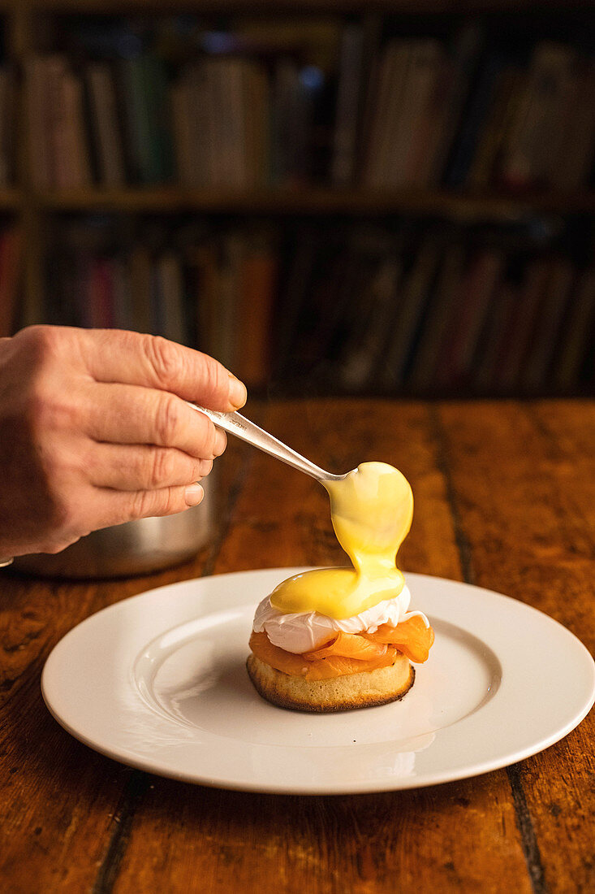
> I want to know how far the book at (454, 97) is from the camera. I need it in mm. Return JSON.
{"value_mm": 1676}
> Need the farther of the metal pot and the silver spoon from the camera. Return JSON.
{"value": "metal pot"}
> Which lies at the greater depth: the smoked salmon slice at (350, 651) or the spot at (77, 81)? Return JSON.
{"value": "spot at (77, 81)"}
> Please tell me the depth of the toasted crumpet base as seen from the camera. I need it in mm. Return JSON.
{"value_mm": 669}
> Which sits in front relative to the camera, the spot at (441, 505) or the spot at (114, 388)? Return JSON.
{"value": "spot at (114, 388)"}
